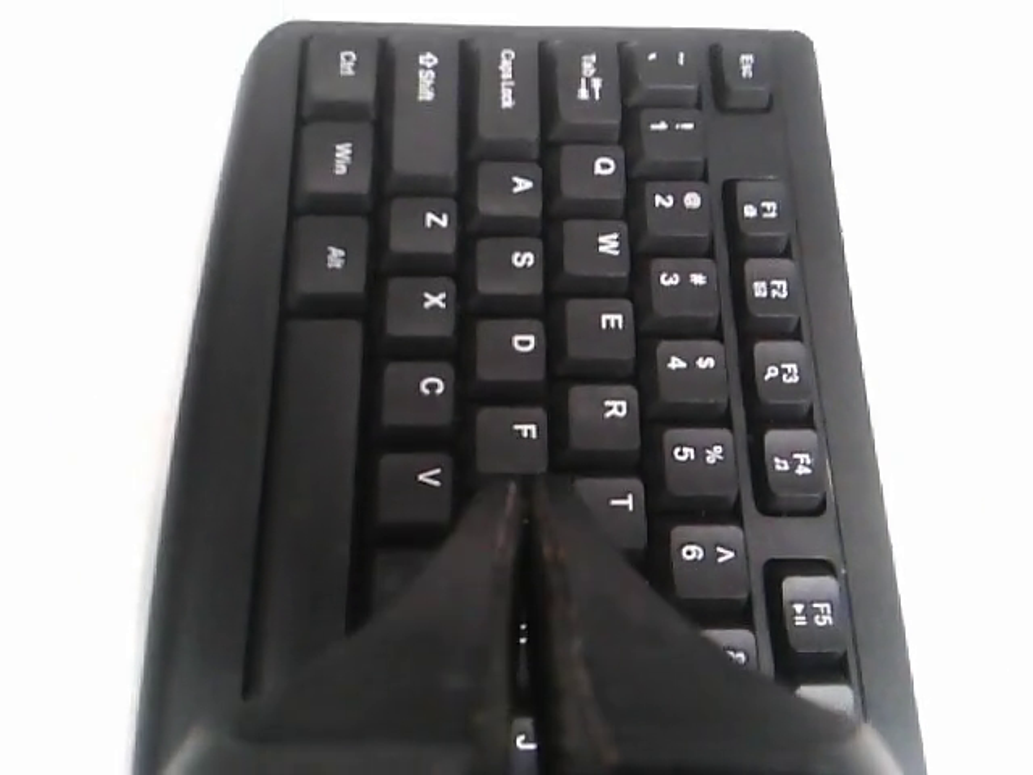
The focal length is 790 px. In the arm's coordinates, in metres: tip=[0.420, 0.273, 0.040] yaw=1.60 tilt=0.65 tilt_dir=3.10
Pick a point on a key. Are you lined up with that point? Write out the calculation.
Key: pixel (328, 246)
Spot straight below the gripper: (510, 580)
Error right in the picture ≈ -0.040 m
Error up in the picture ≈ 0.069 m
Picture right, in the arm's axes = (cos(yaw), sin(yaw)) = (cos(1.60), sin(1.60)) = (-0.029, 1.000)
Picture up, in the arm's axes = (-sin(yaw), cos(yaw)) = (-1.000, -0.029)
Move = error right × picture right + error up × picture up = -0.040 × (-0.029, 1.000) + 0.069 × (-1.000, -0.029) = (-0.068, -0.042) m
New position = tip + move = (0.420, 0.273) + (-0.068, -0.042) = (0.352, 0.231) m
Distance to move = √((-0.068)² + (-0.042)²) = 0.080 m
Lined up (within 0.02 m)? 0.080 ≥ 0.02, so no
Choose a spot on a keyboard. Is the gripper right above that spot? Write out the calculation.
Keyboard: pixel (522, 249)
Spot straight below the gripper: (510, 580)
Error right in the picture ≈ 0.002 m
Error up in the picture ≈ 0.069 m
Picture right, in the arm's axes = (cos(yaw), sin(yaw)) = (cos(1.60), sin(1.60)) = (-0.029, 1.000)
Picture up, in the arm's axes = (-sin(yaw), cos(yaw)) = (-1.000, -0.029)
Move = error right × picture right + error up × picture up = 0.002 × (-0.029, 1.000) + 0.069 × (-1.000, -0.029) = (-0.069, 0.000) m
New position = tip + move = (0.420, 0.273) + (-0.069, 0.000) = (0.351, 0.273) m
Distance to move = √((-0.069)² + 0.000²) = 0.069 m
Lined up (within 0.02 m)? 0.069 ≥ 0.02, so no
